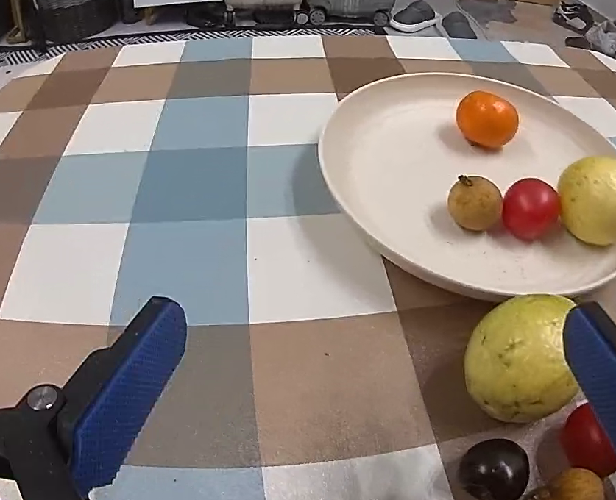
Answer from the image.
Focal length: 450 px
### Find the real distance, not the image one, between the cream plate at 386,166 and the dark plum at 493,471. [millimeters] Roughly is fine. Just the number.
206

### Determine the distance from the red fruit at 530,209 to the spot at 57,154. [millimeters] Roughly is fine. Just the number.
335

### closer to camera: the dark plum at 493,471 or the red fruit at 530,209?
dark plum

### How far away from the viewer does the spot at 107,298 sit in millimeters? Roughly is fine. Just the number.
227

### How much distance separates the camera from the large yellow-green fruit at 515,368 in millimeters? Roughly is fine. Just the number.
155

### Along the viewing direction, how far away is the cream plate at 386,166 in millimeters? Roughly is fine. Just the number.
295

### In this image, which is closer: the spot at 491,482 or the spot at 78,57?
spot at 491,482

### How far into the scene is the spot at 57,154, counting from the camera in millimeters? Roughly is fine. Just the number.
308

